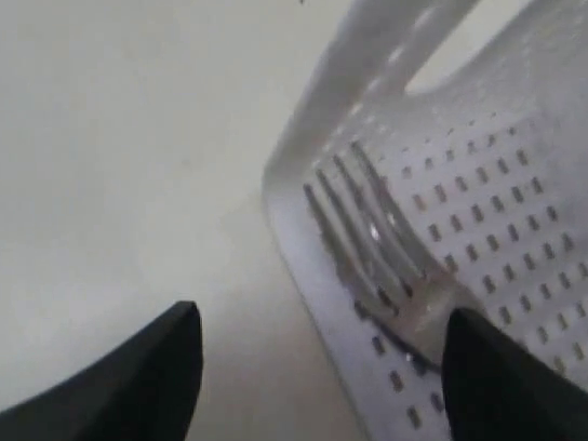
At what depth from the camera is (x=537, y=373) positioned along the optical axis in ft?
0.287

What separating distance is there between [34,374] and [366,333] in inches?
3.58

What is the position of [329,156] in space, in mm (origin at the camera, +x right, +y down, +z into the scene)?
(11, -21, 171)

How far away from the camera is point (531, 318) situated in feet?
0.560

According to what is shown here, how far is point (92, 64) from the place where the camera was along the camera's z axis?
163 mm

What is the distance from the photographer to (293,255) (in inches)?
6.31

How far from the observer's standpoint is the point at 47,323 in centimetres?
14.6

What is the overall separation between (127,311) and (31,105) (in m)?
0.066

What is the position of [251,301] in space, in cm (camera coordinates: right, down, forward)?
(-1.2, 2.3, 15.6)

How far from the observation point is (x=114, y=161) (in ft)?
0.517

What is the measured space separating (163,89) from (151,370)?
101 mm

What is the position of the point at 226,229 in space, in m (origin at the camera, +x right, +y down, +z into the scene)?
(-0.020, 0.003, 0.159)

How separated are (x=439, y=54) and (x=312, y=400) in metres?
0.126

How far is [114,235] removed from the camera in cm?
15.3

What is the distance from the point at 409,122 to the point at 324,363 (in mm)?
83

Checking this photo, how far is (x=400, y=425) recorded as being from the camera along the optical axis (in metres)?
0.154

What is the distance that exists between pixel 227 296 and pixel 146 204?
36 mm

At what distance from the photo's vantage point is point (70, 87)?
0.526ft
